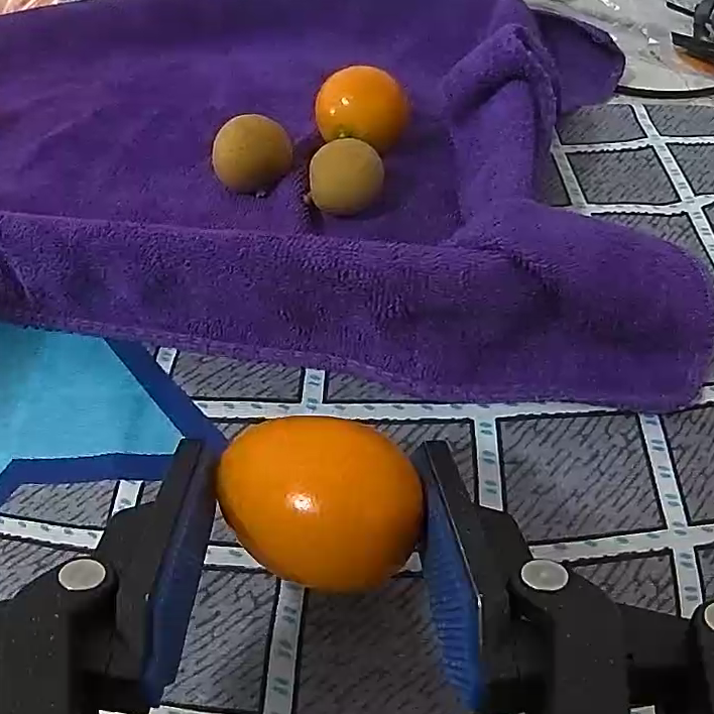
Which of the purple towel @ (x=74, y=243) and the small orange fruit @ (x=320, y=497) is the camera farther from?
The purple towel

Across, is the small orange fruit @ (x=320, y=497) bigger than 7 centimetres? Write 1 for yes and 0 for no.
0

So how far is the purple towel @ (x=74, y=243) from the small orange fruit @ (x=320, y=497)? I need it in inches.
3.9 inches

